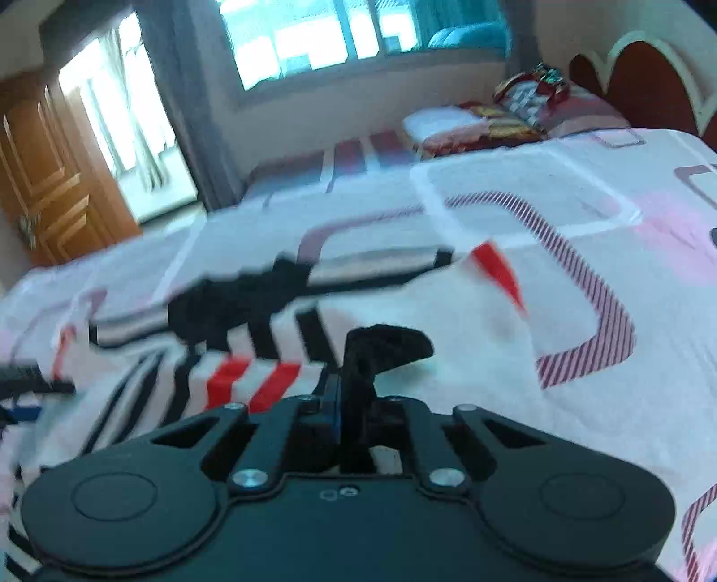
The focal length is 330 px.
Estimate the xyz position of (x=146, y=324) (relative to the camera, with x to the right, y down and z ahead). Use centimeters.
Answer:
(-22.0, 2.1, 30.8)

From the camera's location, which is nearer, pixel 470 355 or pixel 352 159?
pixel 470 355

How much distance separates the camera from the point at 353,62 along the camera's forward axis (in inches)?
56.46

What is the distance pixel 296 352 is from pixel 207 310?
0.12 m

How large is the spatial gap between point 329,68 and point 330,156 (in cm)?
52.7

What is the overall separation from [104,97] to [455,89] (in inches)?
137.96

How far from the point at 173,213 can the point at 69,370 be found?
11.459 ft

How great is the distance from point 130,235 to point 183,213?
1.23 metres

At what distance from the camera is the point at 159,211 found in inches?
120.84

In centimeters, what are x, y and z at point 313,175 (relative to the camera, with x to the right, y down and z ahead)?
(-17.5, -58.4, 141.9)

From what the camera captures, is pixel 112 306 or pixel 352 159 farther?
pixel 352 159

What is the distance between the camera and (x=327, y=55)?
1546 millimetres

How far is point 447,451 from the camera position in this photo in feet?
0.22

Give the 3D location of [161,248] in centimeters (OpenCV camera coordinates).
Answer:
(-30.3, -9.0, 46.2)

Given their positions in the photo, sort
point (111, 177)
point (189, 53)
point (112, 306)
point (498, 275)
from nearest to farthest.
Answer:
1. point (498, 275)
2. point (112, 306)
3. point (189, 53)
4. point (111, 177)

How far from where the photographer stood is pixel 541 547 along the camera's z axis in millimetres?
35

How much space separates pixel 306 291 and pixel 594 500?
257mm

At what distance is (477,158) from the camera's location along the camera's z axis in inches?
17.33

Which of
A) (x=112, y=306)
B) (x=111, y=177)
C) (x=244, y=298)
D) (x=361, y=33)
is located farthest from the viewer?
(x=111, y=177)

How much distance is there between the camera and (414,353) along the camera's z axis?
16.4 cm

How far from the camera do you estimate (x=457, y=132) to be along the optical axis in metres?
1.07

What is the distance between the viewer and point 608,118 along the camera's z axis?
878mm

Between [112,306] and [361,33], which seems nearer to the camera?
[112,306]
